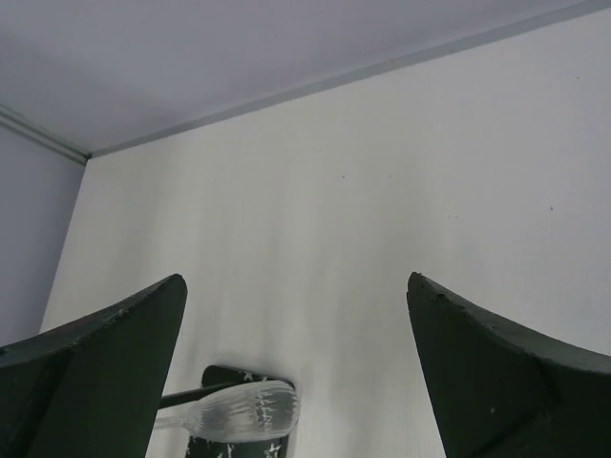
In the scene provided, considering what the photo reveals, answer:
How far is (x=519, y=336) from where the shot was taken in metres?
0.09

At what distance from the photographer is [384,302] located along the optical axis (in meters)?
0.45

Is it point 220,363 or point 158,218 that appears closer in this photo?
point 220,363

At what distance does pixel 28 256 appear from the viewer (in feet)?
2.63

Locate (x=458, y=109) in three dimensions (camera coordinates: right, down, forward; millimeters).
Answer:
(200, -161, 486)

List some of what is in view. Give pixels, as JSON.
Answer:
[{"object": "ribbed bowl", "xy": [243, 410]}]

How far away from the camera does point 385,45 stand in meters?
0.56

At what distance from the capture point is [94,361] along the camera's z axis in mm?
83

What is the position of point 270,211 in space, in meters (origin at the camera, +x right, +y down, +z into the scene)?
(-0.053, -0.032, 0.575)

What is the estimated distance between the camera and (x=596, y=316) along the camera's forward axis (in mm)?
352

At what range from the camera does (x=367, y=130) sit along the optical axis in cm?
54.2

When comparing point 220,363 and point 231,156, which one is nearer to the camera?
point 220,363

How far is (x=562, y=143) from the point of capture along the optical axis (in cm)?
41.4

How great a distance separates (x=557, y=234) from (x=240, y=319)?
407 mm

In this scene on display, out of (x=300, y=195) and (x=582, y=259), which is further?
(x=300, y=195)

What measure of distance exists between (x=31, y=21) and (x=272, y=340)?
0.59 m

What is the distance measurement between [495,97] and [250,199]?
1.222 ft

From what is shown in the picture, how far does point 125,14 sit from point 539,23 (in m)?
0.57
